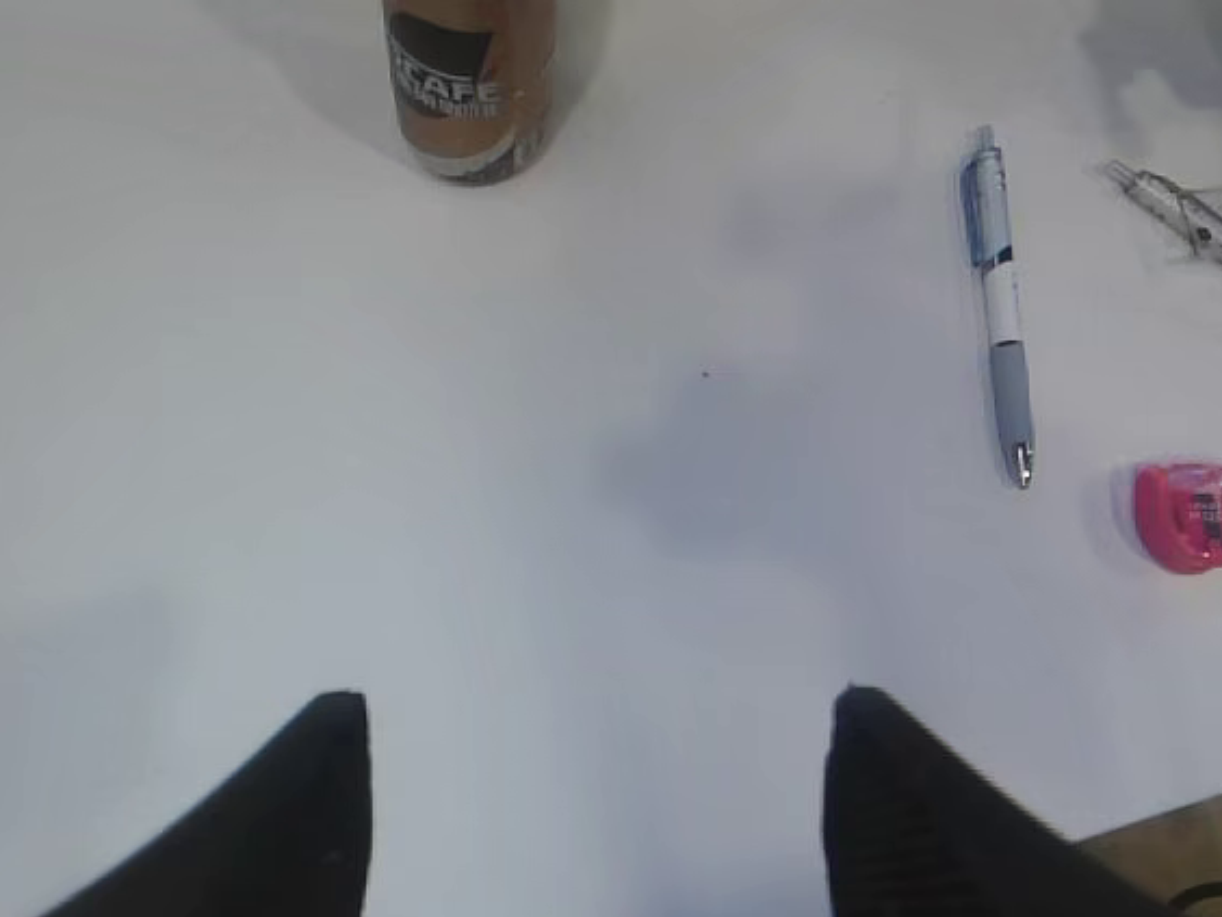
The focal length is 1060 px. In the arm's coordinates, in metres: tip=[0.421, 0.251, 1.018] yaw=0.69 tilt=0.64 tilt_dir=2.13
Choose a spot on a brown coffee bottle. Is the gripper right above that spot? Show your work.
Brown coffee bottle: at (471, 59)
Where the gripper would land: (519, 771)
Error right in the picture: about -0.023 m
Error up in the picture: about 0.216 m
Picture right, in the arm's axes = (cos(yaw), sin(yaw)) = (cos(0.69), sin(0.69)) = (0.771, 0.637)
Picture up, in the arm's axes = (-sin(yaw), cos(yaw)) = (-0.637, 0.771)
Move = error right * picture right + error up * picture up = -0.023 * (0.771, 0.637) + 0.216 * (-0.637, 0.771) = (-0.155, 0.152) m
Goal = tip + move = (0.421, 0.251) + (-0.155, 0.152) = (0.266, 0.403) m
Length of the move = sqrt((-0.155)^2 + 0.152^2) = 0.217 m
Lined up (within 0.02 m)? 0.217 >= 0.02, so no
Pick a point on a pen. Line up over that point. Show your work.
Pen: at (984, 178)
Where the gripper would land: (519, 771)
Error right in the picture: about 0.176 m
Error up in the picture: about 0.226 m
Picture right, in the arm's axes = (cos(yaw), sin(yaw)) = (cos(0.69), sin(0.69)) = (0.771, 0.637)
Picture up, in the arm's axes = (-sin(yaw), cos(yaw)) = (-0.637, 0.771)
Move = error right * picture right + error up * picture up = 0.176 * (0.771, 0.637) + 0.226 * (-0.637, 0.771) = (-0.008, 0.286) m
Goal = tip + move = (0.421, 0.251) + (-0.008, 0.286) = (0.413, 0.537) m
Length of the move = sqrt((-0.008)^2 + 0.286^2) = 0.286 m
Lined up to begin with (within 0.02 m)? 0.286 >= 0.02, so no
